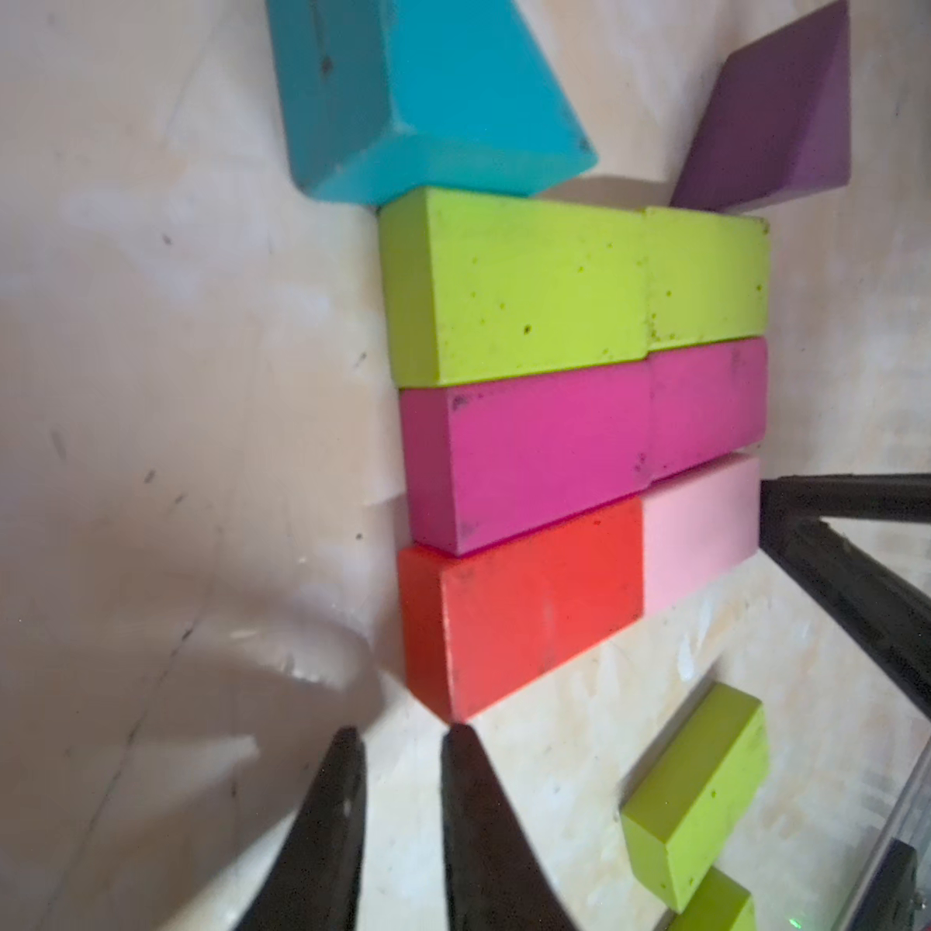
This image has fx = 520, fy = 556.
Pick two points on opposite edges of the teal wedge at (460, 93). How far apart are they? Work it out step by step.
Physical size ≈ 4.1 cm
Edge pixels: (280, 106), (561, 87)
Apparent size = sqrt((561 - 280)^2 + (106 - 87)^2) = 282 px
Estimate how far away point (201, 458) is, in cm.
8.0
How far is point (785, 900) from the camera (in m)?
0.244
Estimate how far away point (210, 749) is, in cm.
8.6
